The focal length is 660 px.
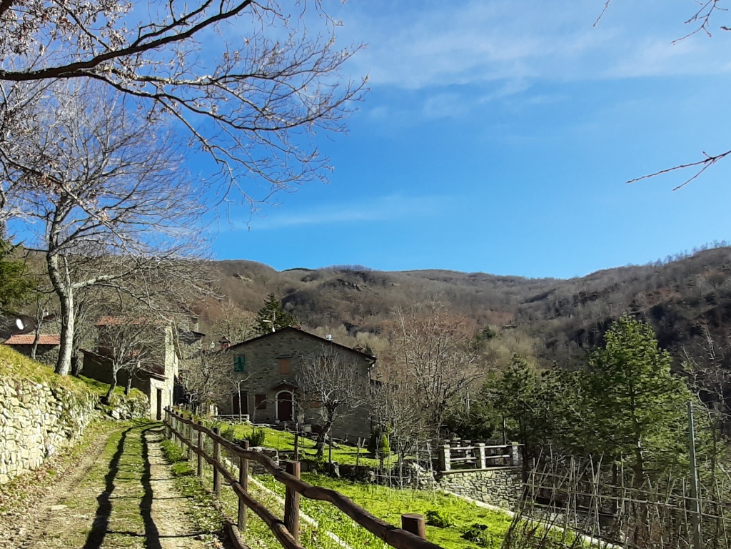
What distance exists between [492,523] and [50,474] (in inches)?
412

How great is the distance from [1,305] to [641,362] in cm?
3577

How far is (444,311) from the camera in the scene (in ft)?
185

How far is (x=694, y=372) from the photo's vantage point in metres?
22.4

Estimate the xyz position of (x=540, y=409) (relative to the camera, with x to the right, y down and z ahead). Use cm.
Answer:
(970, 794, 3854)

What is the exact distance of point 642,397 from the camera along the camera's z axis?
30.0 m

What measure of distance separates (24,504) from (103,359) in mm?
39468

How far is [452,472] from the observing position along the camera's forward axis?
88.6 feet

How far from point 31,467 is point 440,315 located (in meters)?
36.6

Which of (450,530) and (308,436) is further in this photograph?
(308,436)

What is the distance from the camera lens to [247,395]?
51.6 meters

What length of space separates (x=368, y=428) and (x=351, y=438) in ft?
7.98

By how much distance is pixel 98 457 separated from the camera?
1403 cm

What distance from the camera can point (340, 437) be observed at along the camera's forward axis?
4853 centimetres

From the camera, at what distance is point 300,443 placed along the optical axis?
103 ft

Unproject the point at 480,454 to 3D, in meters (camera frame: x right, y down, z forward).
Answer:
(4.94, 8.02, 29.08)

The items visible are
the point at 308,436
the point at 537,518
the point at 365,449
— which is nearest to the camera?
the point at 537,518

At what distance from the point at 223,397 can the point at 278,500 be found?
139ft

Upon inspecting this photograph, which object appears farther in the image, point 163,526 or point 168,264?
point 168,264

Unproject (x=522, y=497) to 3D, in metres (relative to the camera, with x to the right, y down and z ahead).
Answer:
(2.45, 3.59, 10.53)

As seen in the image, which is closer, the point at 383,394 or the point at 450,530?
the point at 450,530

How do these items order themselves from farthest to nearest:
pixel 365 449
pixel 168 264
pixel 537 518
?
pixel 365 449
pixel 168 264
pixel 537 518

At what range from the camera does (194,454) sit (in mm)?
13959
